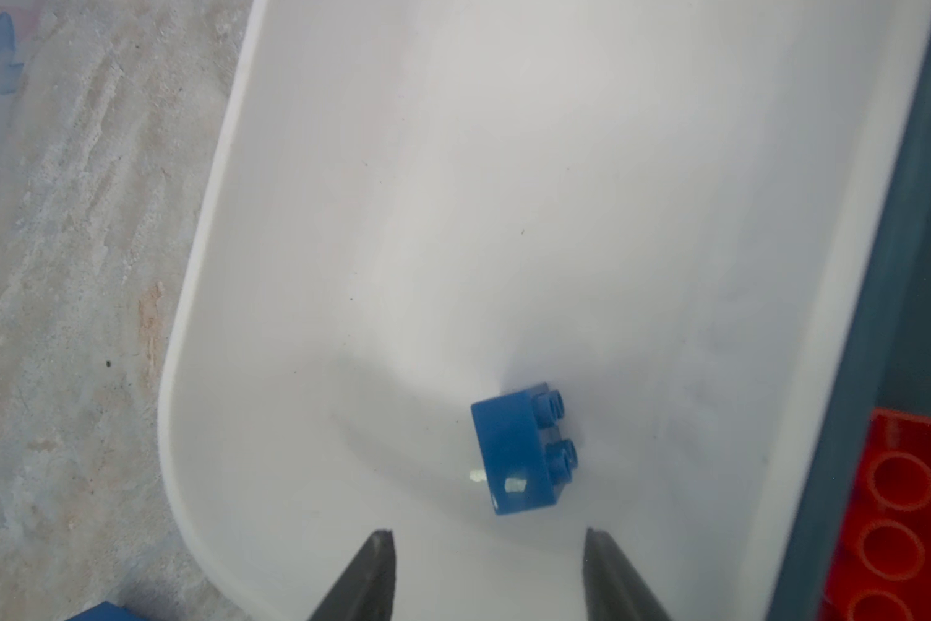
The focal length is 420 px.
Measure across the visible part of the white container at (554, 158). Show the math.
Physical size ≈ 16.2 cm
Edge pixels: (205, 199), (838, 358)
Size in the image = √((838 - 205)² + (358 - 199)²) = 653 px
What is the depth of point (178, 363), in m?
0.127
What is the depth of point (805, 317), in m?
0.077
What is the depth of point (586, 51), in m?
0.155
